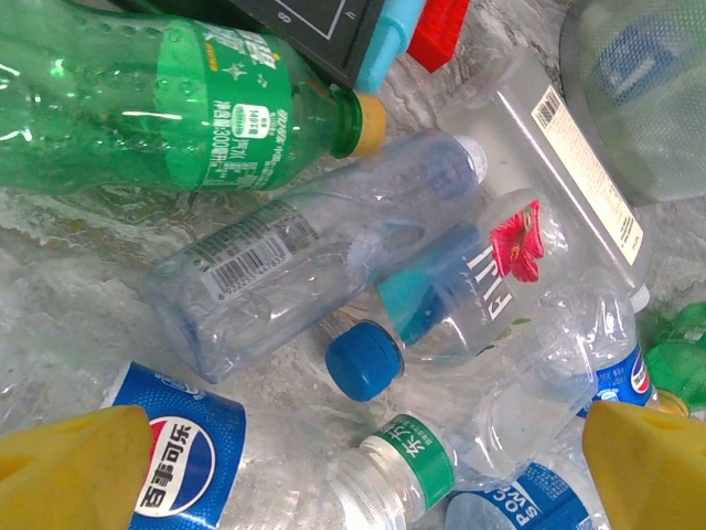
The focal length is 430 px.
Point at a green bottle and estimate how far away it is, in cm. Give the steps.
Location: (156, 102)
Endpoints: (192, 21), (192, 190)
Span in the image = 190 - 21 = 169 px
Physical span: about 5.6 cm
Depth = focal length * physical span / span in the image = 430 * 5.6 / 169 = 14.2 cm
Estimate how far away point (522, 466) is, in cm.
20.3
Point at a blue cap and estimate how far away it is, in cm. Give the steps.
Location: (364, 359)
Endpoints: (335, 382), (392, 340)
Span in the image = sqrt((392 - 335)^2 + (382 - 340)^2) = 71 px
Physical span: about 3.2 cm
Depth = focal length * physical span / span in the image = 430 * 3.2 / 71 = 19.4 cm
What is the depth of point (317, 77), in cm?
17.8
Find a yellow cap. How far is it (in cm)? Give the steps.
Location: (373, 110)
Endpoints: (367, 153), (371, 96)
Span in the image = sqrt((371 - 367)^2 + (153 - 96)^2) = 57 px
Physical span: about 2.6 cm
Depth = focal length * physical span / span in the image = 430 * 2.6 / 57 = 19.6 cm
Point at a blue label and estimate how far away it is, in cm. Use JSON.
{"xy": [196, 424], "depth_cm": 13.3}
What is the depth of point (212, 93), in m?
0.139
